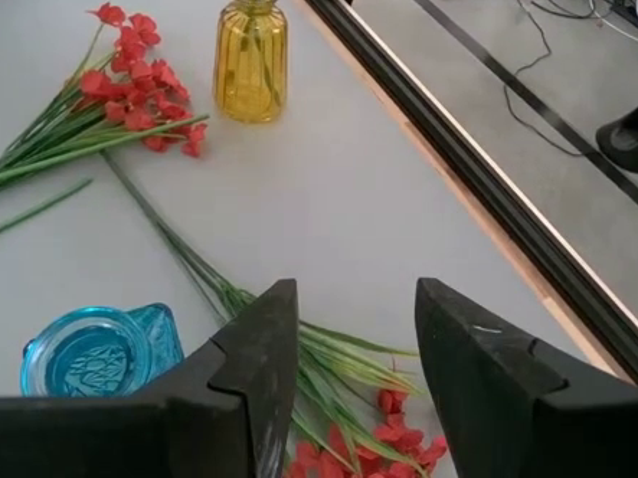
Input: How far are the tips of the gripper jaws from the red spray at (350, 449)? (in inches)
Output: 7.6 inches.
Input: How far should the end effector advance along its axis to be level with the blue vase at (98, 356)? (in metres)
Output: 0.055 metres.
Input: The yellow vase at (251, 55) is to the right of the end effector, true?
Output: Nope.
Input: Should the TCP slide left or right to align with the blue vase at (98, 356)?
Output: Left.
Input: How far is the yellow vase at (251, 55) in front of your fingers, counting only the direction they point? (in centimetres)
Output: 30.6 centimetres.
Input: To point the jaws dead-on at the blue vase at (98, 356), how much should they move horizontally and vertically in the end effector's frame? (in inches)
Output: 3.7 inches left and 2.2 inches down.
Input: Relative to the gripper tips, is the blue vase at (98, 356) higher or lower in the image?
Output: Lower.
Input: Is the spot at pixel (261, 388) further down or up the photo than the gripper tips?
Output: Down.
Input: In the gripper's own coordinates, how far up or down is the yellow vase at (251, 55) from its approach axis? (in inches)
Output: 1.9 inches up.
